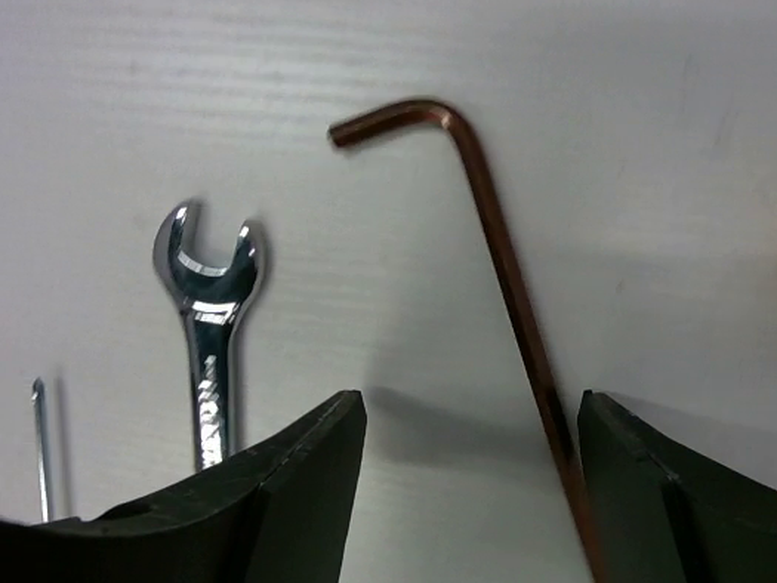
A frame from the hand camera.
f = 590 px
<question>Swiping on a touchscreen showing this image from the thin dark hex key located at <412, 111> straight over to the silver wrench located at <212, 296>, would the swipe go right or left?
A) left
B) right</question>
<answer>A</answer>
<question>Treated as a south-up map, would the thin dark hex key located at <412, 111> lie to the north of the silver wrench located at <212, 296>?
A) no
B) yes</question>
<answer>A</answer>
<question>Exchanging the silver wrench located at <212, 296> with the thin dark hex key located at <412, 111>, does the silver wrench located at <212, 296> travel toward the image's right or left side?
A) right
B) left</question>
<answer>A</answer>
